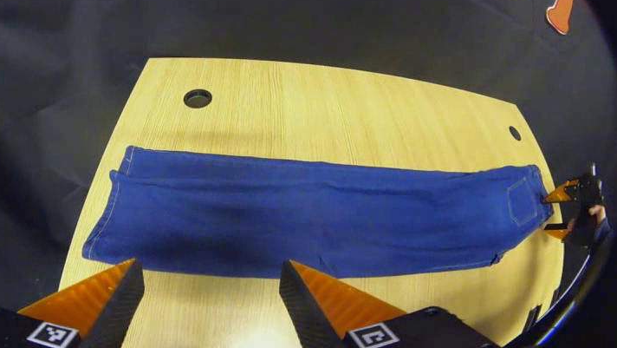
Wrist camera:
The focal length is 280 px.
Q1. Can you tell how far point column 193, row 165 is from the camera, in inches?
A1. 15.0in.

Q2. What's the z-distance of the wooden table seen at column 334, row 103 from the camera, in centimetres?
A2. 53.7cm.

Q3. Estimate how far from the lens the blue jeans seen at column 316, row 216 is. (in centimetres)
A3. 38.0cm.

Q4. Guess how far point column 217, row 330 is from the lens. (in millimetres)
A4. 266mm.

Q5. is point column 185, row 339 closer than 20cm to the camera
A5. No.

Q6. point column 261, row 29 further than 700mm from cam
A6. No.

